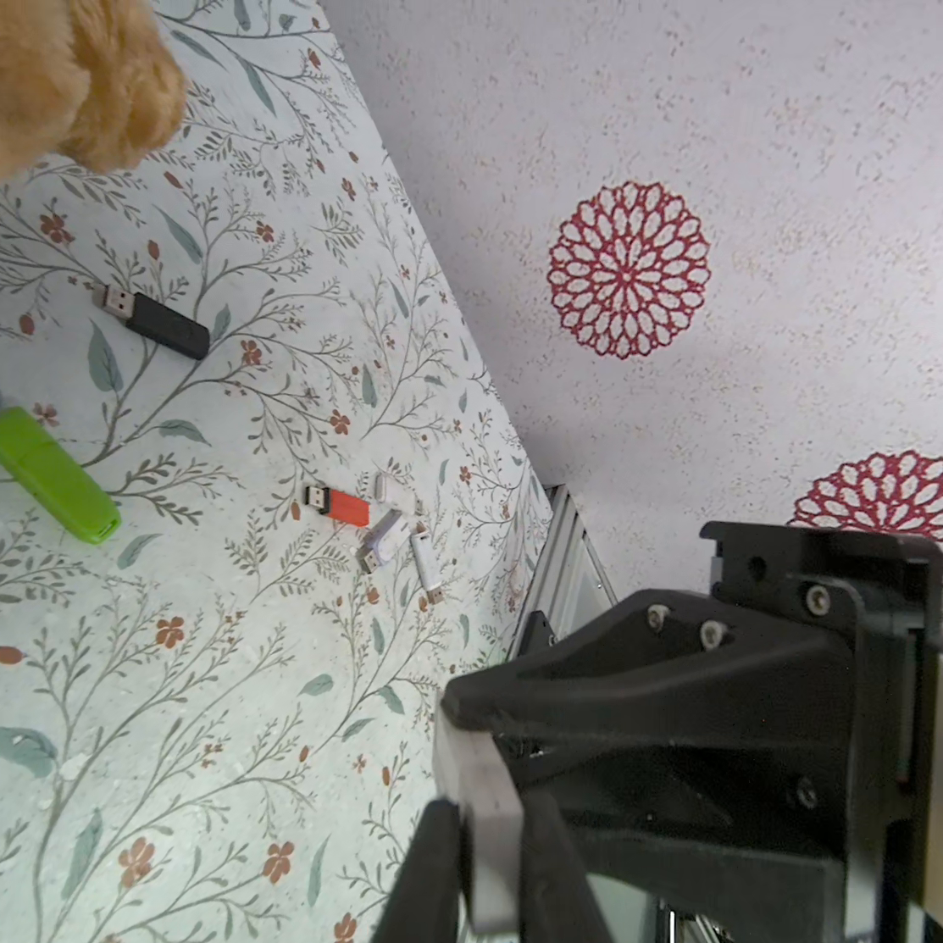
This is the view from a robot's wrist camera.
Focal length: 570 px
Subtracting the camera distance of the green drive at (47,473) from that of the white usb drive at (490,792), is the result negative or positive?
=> negative
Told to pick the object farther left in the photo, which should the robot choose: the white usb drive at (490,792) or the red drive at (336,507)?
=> the red drive
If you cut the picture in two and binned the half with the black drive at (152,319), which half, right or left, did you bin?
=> left
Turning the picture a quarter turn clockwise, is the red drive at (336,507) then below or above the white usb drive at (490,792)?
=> above
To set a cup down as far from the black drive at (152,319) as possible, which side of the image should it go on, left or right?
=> right
